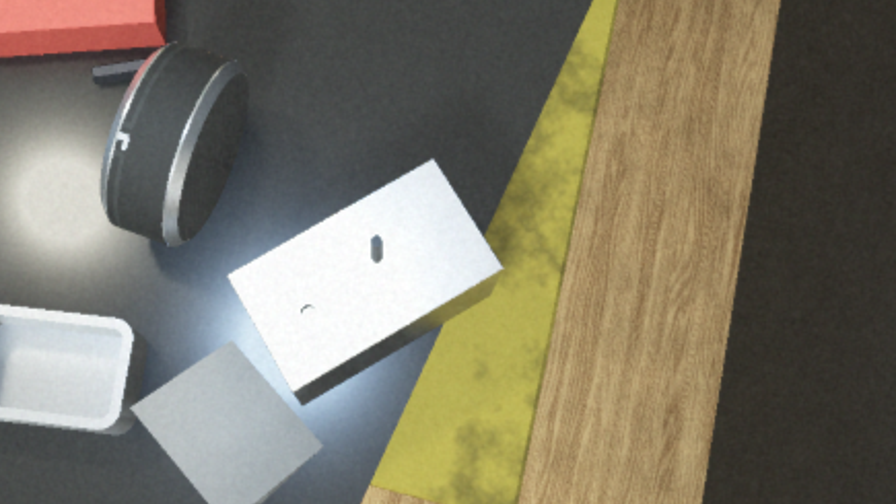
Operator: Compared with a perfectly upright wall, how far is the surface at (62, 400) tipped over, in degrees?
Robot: roughly 90°
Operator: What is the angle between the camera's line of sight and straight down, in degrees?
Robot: roughly 13°
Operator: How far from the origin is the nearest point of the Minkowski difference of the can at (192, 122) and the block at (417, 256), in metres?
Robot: roughly 0.03 m
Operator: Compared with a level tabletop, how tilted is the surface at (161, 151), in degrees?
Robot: roughly 20°
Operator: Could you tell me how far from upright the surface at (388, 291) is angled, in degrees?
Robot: roughly 90°
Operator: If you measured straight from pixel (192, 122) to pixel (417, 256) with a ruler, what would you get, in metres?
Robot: roughly 0.10 m
